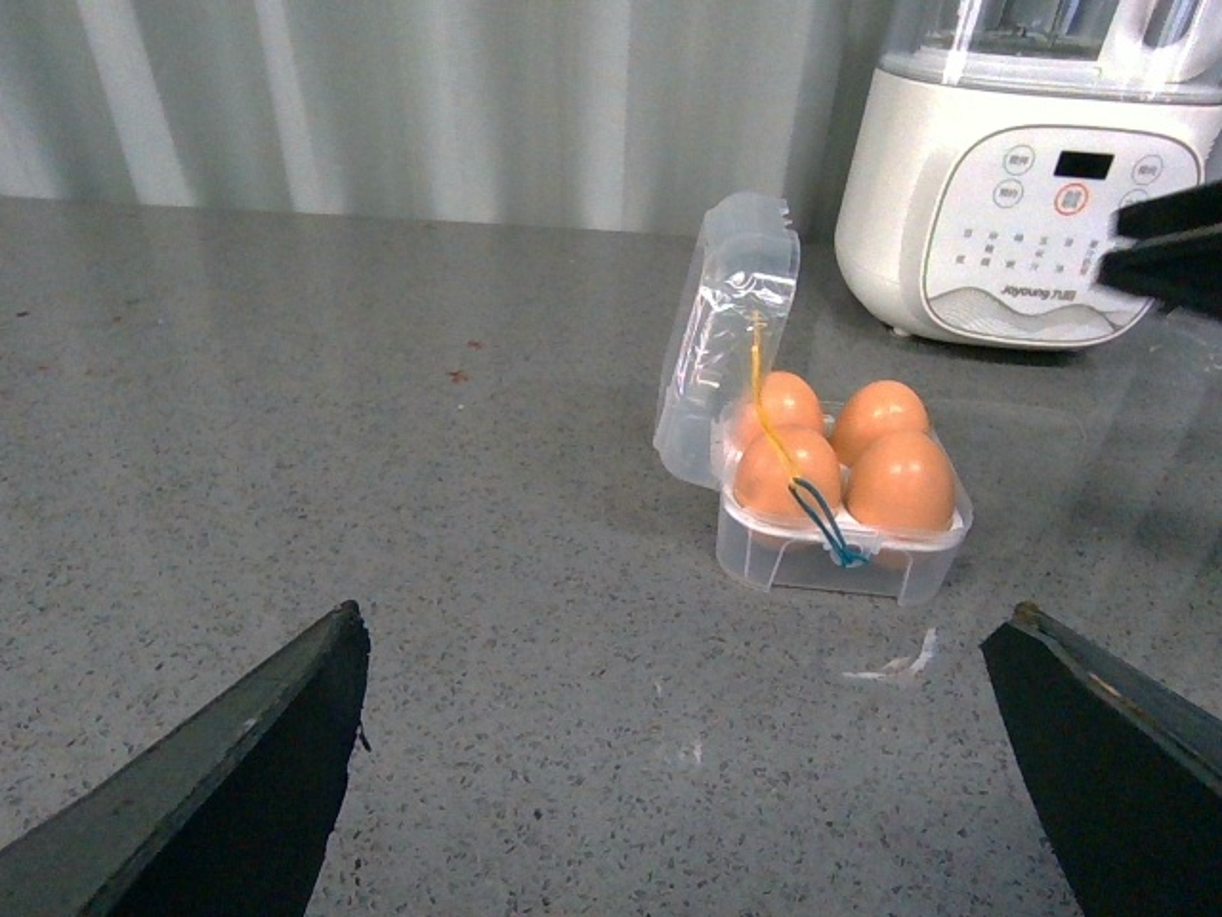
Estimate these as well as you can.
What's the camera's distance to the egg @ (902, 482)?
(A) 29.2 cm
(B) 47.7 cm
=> A
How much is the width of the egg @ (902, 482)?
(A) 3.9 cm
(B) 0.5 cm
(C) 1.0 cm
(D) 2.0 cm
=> A
